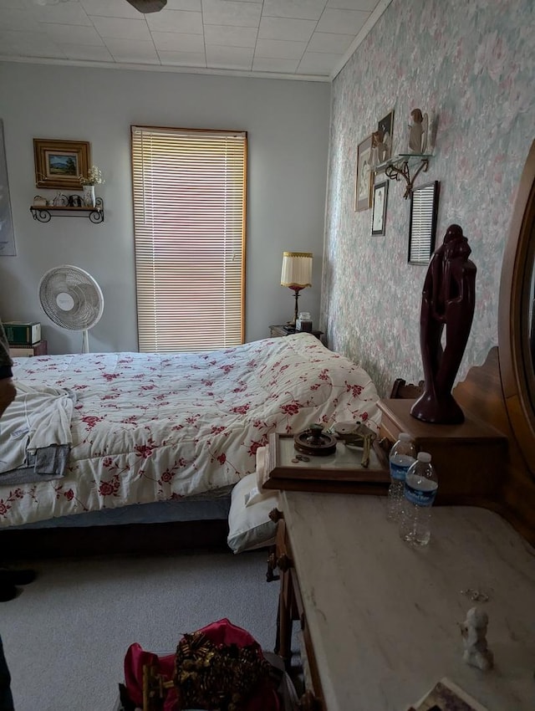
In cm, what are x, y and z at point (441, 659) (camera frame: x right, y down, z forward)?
(26, 45, 67)

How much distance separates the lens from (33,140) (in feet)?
11.6

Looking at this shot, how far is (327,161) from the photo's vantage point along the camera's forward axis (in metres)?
3.79

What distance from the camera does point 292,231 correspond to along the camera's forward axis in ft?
12.7

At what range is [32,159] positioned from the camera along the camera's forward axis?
11.7ft

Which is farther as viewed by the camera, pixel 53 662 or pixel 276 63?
pixel 276 63

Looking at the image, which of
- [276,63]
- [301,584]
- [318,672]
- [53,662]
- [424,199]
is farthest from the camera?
[276,63]

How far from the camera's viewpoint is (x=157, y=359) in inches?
124

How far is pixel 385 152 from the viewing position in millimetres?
2262

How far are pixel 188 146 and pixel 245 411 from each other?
2.56 meters

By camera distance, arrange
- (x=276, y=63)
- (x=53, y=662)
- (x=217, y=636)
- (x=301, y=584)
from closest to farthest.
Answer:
(x=301, y=584)
(x=217, y=636)
(x=53, y=662)
(x=276, y=63)

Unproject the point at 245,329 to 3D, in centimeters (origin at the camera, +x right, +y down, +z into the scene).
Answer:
(-20, -23, 402)

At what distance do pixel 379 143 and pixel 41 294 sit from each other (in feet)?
8.39

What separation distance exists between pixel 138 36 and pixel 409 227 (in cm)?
234

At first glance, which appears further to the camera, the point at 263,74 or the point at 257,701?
the point at 263,74

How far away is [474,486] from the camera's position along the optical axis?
3.60ft

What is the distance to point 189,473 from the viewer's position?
1.85 metres

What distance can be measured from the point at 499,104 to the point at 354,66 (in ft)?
6.67

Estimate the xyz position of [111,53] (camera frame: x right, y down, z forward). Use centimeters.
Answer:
(-113, -219, 329)

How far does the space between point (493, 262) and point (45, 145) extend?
3.51 m

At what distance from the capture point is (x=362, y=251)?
2.79 m

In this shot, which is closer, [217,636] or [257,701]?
[257,701]

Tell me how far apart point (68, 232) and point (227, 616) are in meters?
3.18
